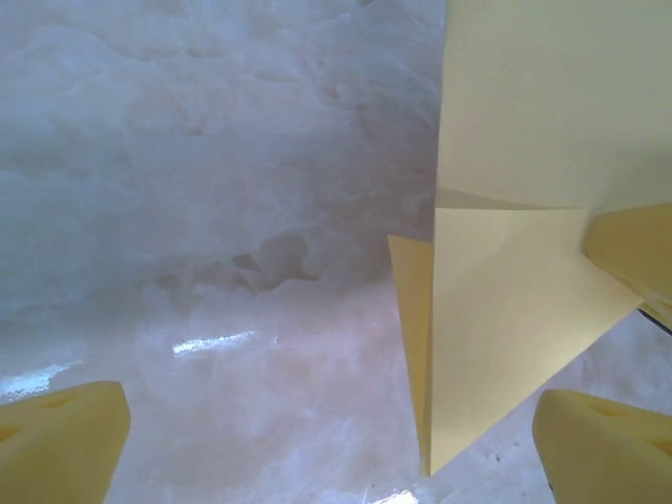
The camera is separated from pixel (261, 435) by 8 inches.
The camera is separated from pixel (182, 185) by 8 inches.
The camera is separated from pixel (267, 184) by 8 inches.
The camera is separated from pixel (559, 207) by 5 inches.
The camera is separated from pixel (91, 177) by 7 inches.
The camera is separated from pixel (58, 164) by 7 inches.
